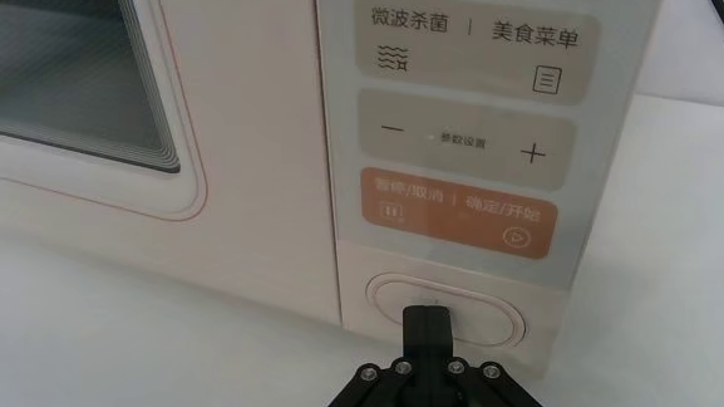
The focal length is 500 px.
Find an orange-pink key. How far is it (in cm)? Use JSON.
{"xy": [457, 212], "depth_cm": 14.8}
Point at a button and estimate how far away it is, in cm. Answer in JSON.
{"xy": [481, 320], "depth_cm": 17.1}
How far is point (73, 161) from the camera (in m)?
0.199
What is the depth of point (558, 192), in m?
0.134
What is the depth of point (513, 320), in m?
0.167
